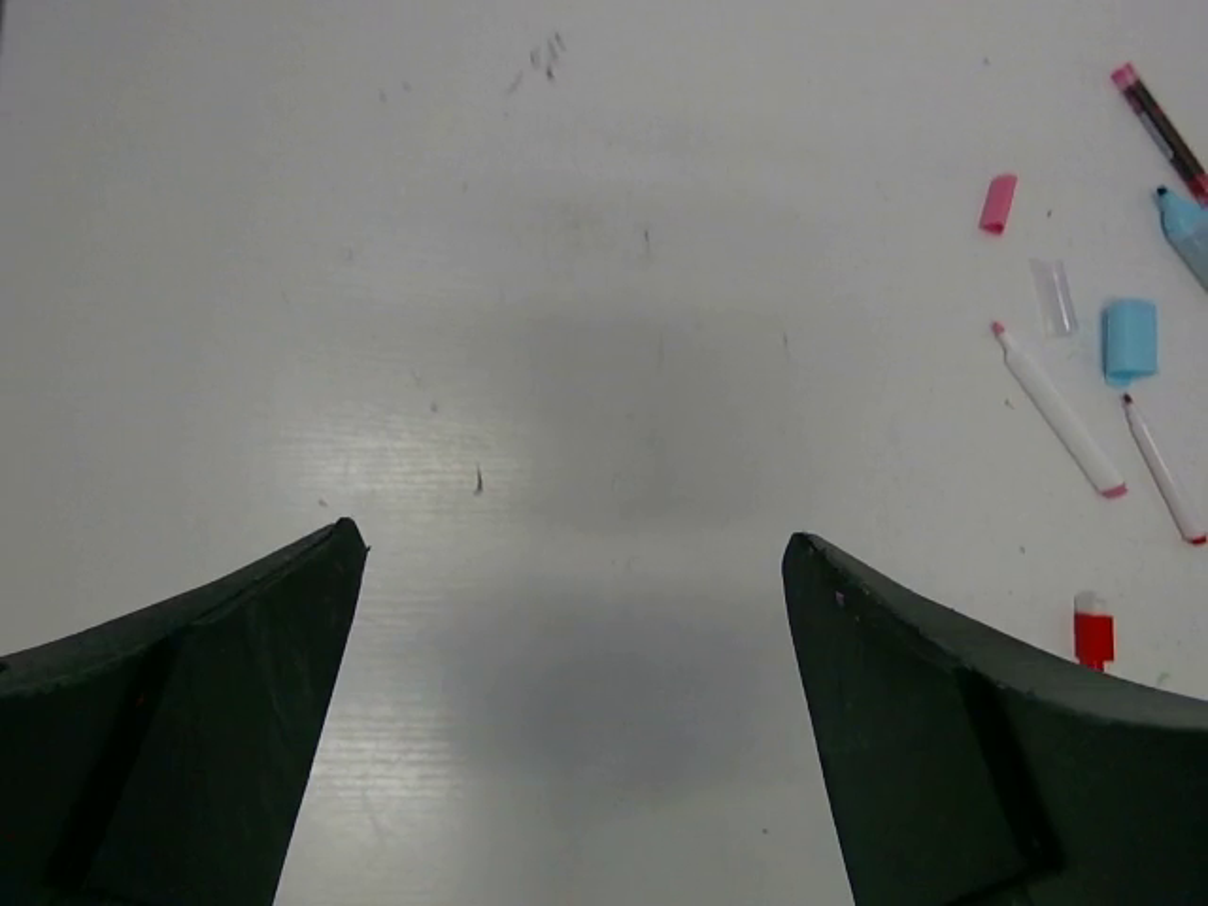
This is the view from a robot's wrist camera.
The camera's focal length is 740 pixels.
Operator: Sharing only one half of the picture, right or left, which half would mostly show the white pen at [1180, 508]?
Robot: right
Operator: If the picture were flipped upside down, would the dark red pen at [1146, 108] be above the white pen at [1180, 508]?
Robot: no
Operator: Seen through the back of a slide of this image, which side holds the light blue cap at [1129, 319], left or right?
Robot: left
